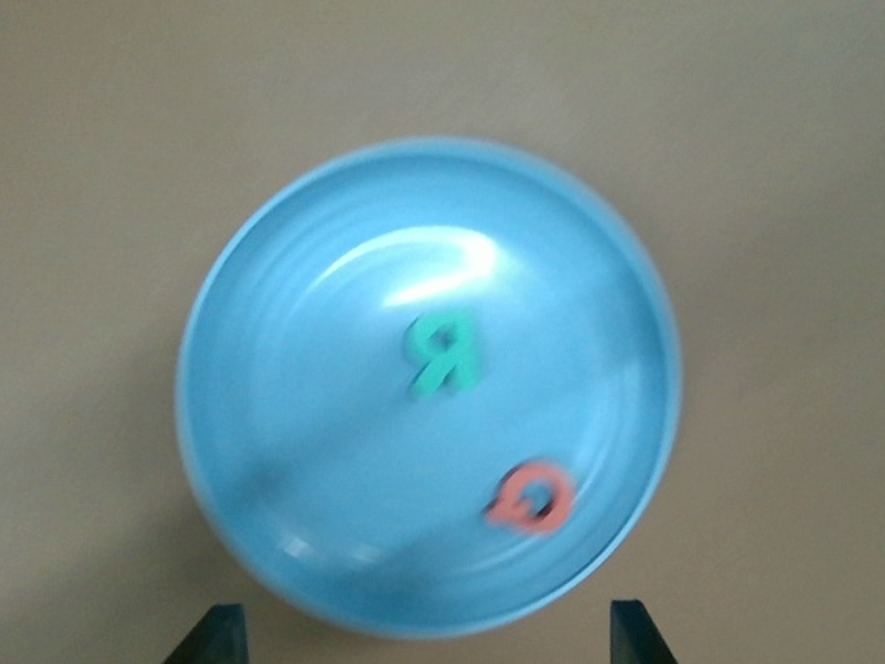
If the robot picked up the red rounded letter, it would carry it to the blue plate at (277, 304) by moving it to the left in the frame.
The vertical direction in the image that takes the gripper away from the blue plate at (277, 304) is down.
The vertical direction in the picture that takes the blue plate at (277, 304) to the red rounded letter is down.
